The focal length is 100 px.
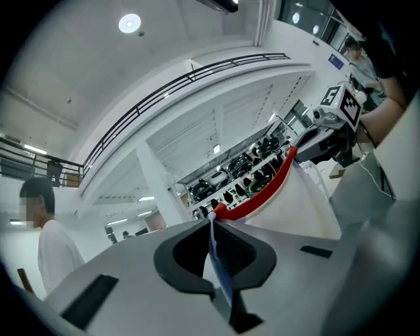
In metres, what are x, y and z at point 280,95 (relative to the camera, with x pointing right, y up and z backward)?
(2.603, 2.655, -2.629)

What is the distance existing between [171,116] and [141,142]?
62.0 cm

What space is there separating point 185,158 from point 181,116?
1.873 metres

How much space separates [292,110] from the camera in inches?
143.76

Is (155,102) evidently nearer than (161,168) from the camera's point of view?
No

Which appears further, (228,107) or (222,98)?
(228,107)

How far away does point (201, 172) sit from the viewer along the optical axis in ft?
5.761

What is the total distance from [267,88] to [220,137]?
2.077 m

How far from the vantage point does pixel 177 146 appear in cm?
245.1

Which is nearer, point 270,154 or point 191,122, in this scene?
point 270,154

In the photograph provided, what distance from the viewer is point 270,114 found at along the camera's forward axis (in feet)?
11.744

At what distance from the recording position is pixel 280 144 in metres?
1.240

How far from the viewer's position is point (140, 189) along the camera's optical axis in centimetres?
302.2

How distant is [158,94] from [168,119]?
3.879 ft

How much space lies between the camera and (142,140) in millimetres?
1354

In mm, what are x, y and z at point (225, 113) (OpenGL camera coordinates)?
(407, 1396, -2317)

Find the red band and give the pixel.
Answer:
(262,191)

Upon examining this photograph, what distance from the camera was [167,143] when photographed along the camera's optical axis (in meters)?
2.121
